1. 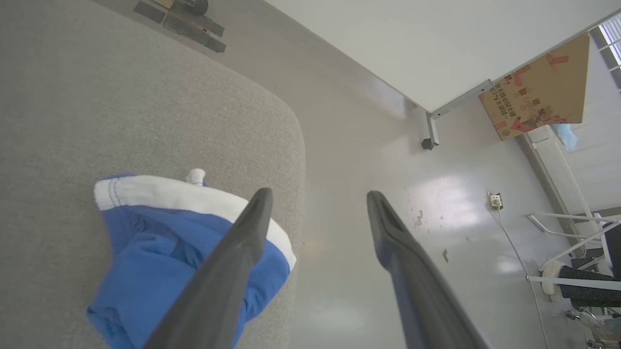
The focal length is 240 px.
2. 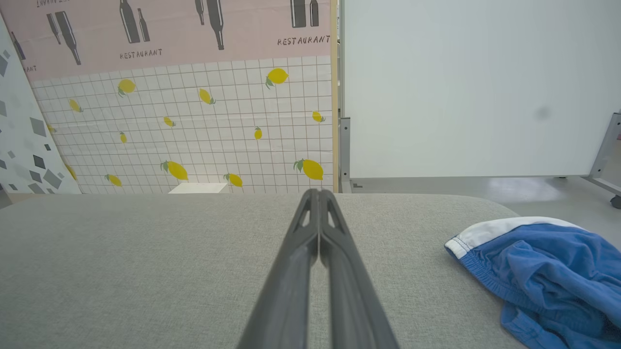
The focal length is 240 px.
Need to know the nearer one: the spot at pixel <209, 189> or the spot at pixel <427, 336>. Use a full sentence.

Out of the spot at pixel <209, 189> and the spot at pixel <427, 336>, closest to the camera is the spot at pixel <427, 336>.

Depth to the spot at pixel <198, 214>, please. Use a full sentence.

The camera sees the spot at pixel <198, 214> at a depth of 404mm.

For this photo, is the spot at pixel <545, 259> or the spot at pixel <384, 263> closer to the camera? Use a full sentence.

From the camera's viewpoint, the closer of the spot at pixel <545, 259> and the spot at pixel <384, 263> is the spot at pixel <545, 259>.

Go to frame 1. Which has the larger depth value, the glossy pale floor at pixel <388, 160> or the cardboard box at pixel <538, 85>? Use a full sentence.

Between the glossy pale floor at pixel <388, 160> and the cardboard box at pixel <538, 85>, the object deeper in the scene is the cardboard box.

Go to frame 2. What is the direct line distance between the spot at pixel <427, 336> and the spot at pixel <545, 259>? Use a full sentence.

Measured in 3D, the distance from the spot at pixel <427, 336> to the spot at pixel <545, 259> is 113mm.

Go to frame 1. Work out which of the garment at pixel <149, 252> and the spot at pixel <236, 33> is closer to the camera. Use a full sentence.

The garment at pixel <149, 252> and the spot at pixel <236, 33> differ in depth, and the closer of them is the garment at pixel <149, 252>.

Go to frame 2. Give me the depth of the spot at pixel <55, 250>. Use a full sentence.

In camera coordinates, the spot at pixel <55, 250> has a depth of 327mm.

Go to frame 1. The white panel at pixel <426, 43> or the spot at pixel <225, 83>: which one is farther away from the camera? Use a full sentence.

Out of the white panel at pixel <426, 43> and the spot at pixel <225, 83>, the one further from the camera is the white panel at pixel <426, 43>.

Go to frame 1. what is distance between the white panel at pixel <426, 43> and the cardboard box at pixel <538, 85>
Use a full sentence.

Taking depth into account, the white panel at pixel <426, 43> and the cardboard box at pixel <538, 85> are 1631mm apart.

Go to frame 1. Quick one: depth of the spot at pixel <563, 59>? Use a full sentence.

Relative to the camera, the spot at pixel <563, 59> sits at a depth of 1624mm.

